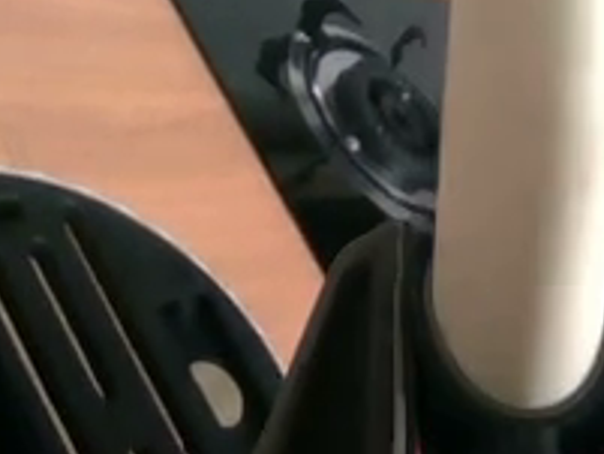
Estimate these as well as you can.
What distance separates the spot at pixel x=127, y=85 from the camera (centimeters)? 65 cm
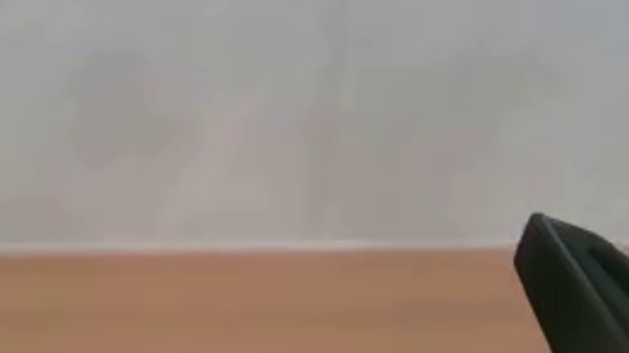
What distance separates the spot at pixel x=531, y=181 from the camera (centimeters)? 93 cm
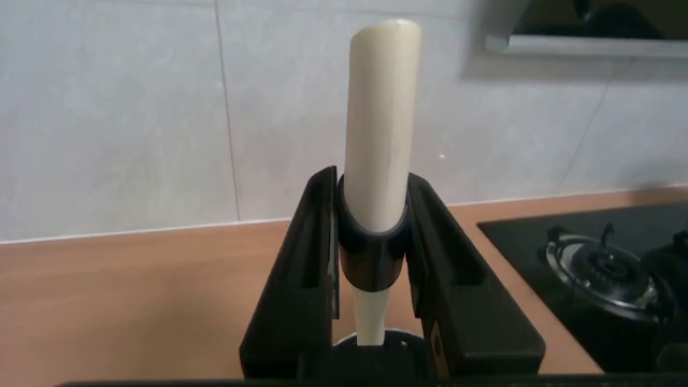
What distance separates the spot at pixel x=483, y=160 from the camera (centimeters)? 81 cm
